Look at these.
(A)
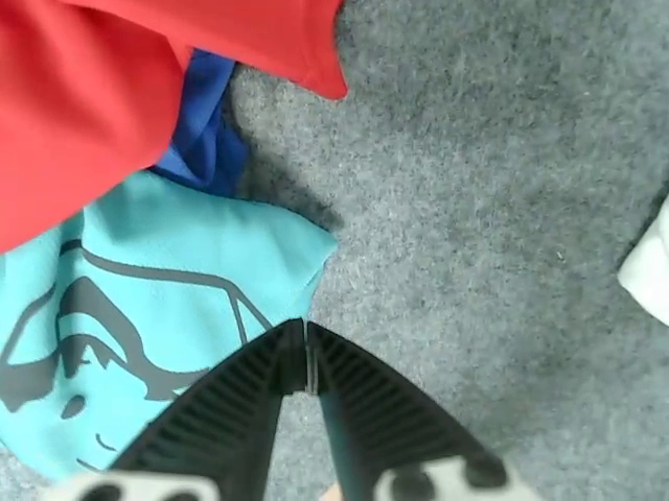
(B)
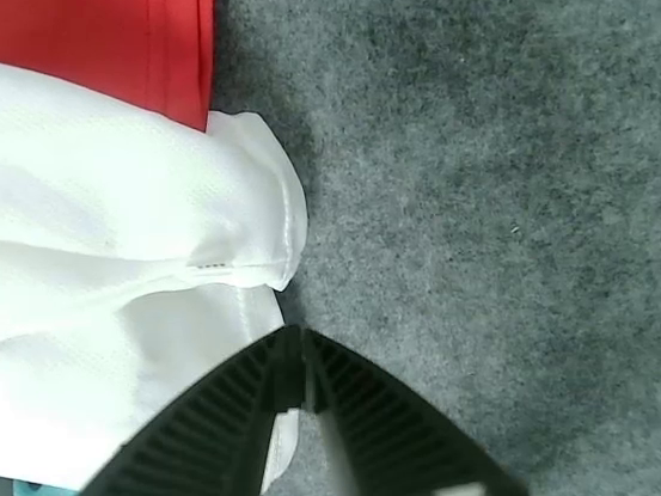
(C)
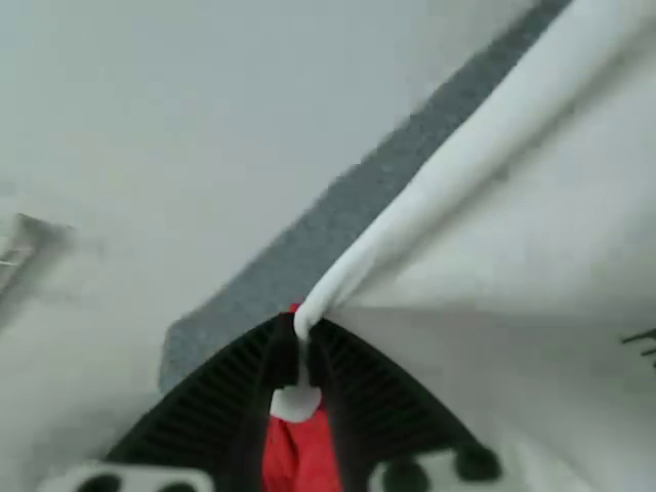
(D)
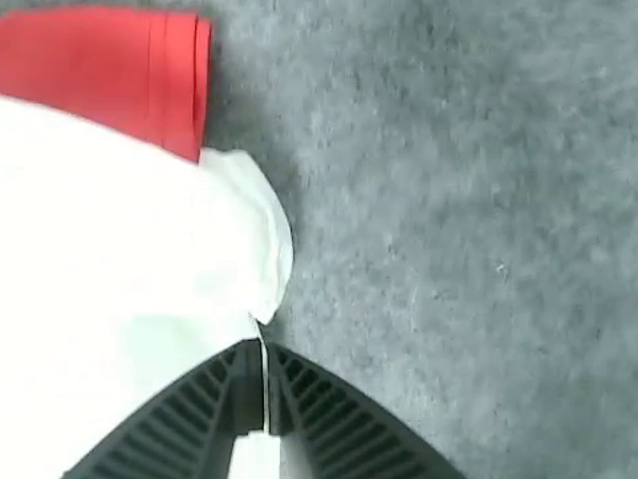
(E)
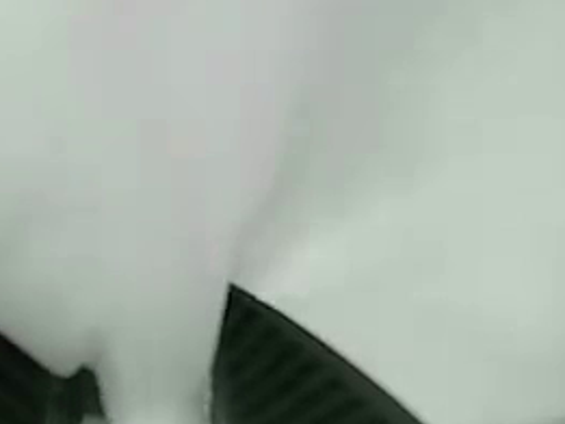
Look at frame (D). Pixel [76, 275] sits 6.8 inches from the camera.
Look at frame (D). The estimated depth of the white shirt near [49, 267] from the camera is 6.7 inches.
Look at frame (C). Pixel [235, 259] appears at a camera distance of 24.8 inches.
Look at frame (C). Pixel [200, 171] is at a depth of 21.2 inches.
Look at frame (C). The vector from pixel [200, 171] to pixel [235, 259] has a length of 5.6 inches.
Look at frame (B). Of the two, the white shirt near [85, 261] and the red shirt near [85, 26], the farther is the red shirt.
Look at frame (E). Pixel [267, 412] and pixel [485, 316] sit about 3.8 inches from each other.
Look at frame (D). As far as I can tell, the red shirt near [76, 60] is 8.5 inches from the camera.
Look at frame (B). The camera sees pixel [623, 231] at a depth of 8.8 inches.
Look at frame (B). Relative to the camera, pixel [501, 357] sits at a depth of 9.3 inches.
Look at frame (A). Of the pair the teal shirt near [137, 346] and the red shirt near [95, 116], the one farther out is the teal shirt.
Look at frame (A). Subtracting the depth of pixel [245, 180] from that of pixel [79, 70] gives -3.1 inches.
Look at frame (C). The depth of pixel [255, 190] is 22.3 inches.
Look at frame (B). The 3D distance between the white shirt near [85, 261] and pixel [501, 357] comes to 6.8 inches.
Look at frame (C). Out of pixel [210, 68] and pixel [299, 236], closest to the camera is pixel [210, 68].
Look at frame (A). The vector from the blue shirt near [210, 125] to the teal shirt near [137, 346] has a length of 3.3 inches.
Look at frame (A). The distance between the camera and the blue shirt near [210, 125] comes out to 6.9 inches.
